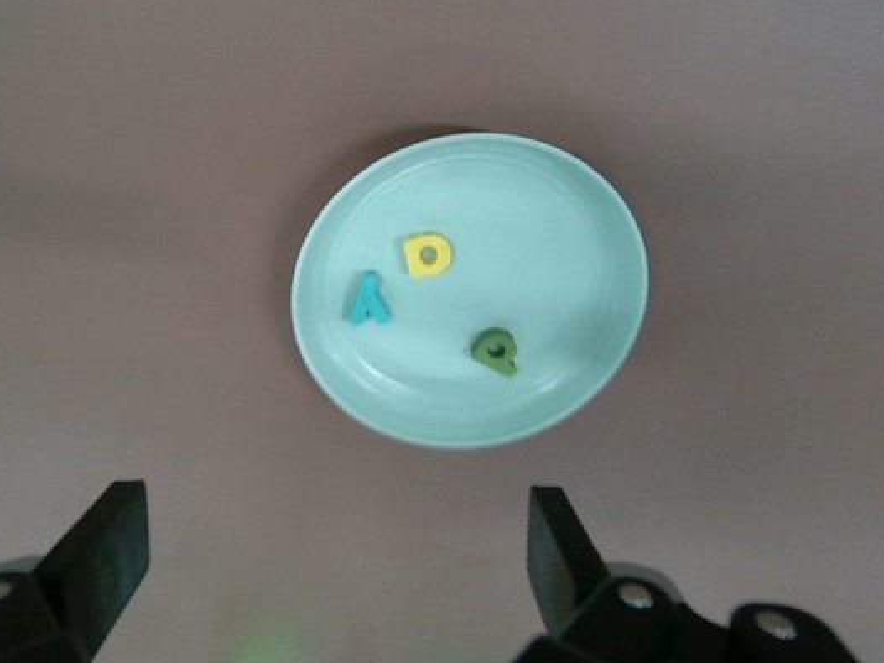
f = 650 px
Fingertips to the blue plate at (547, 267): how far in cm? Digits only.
24.2
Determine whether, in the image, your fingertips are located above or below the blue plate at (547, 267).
below
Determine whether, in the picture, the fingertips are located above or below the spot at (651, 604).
above
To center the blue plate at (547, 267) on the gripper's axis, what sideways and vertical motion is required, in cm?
right by 10.6, then up by 3.2
